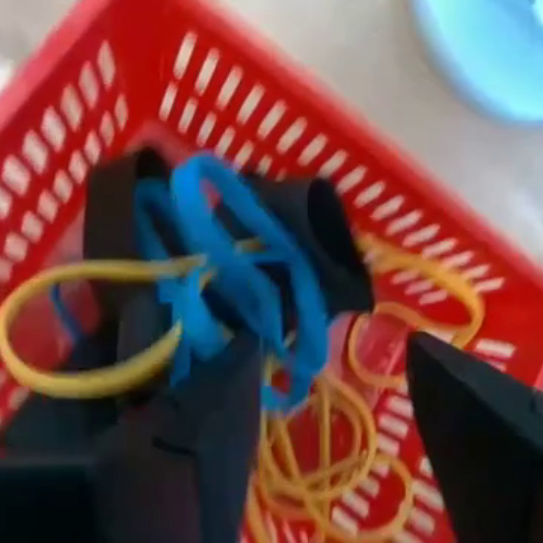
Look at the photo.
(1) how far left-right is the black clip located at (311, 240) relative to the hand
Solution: Left: 0.6 cm
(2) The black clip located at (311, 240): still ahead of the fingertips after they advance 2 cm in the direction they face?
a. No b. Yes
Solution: b. Yes
